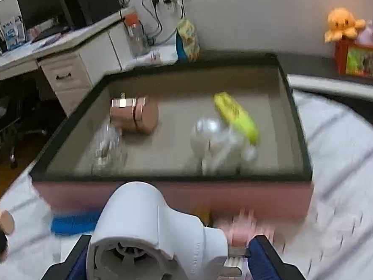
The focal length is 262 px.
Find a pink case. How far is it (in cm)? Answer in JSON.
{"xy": [134, 114], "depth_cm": 31.5}
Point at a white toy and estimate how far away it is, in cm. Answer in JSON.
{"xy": [223, 141], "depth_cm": 22.1}
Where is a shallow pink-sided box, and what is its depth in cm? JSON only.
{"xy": [177, 194], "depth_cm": 21.3}
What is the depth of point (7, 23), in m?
1.647
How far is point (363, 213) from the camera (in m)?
0.188
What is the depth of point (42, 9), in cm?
129.0
